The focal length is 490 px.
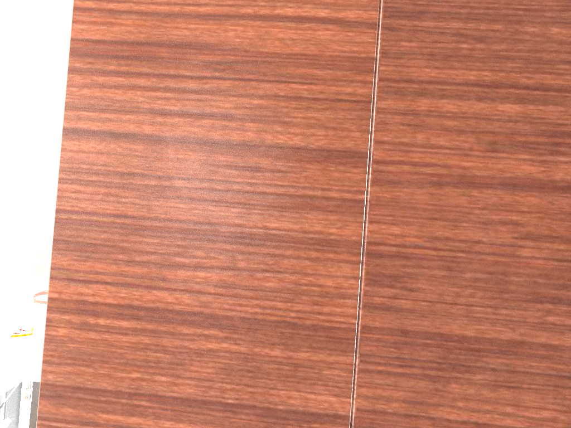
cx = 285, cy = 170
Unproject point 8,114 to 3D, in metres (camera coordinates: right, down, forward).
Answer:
(-2.85, -0.57, 5.08)

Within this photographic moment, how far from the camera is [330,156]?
0.77 metres

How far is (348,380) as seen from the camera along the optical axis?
751 mm

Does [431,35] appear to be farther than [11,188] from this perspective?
No

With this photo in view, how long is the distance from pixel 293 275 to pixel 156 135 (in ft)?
1.02

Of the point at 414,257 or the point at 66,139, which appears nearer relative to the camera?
the point at 414,257

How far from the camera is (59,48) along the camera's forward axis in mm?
4369

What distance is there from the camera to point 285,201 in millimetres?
769

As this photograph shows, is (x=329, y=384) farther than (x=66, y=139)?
No

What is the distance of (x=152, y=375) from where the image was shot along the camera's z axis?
2.55 feet

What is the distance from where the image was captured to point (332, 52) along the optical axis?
77cm

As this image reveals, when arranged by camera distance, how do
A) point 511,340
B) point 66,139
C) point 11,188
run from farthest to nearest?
1. point 11,188
2. point 66,139
3. point 511,340

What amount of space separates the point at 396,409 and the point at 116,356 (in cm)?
44

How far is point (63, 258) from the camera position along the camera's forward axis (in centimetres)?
80

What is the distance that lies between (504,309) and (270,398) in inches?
14.9

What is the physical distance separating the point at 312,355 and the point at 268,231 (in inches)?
7.9

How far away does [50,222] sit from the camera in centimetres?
497

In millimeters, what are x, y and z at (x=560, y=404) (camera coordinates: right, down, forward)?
(404, 345, 724)

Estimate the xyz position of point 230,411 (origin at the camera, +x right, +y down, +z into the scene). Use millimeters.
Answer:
(-85, 375, 765)

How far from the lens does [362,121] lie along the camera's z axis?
2.50ft

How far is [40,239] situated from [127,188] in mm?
4805

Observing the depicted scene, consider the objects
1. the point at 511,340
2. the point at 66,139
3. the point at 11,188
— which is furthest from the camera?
the point at 11,188

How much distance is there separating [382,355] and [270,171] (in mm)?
328
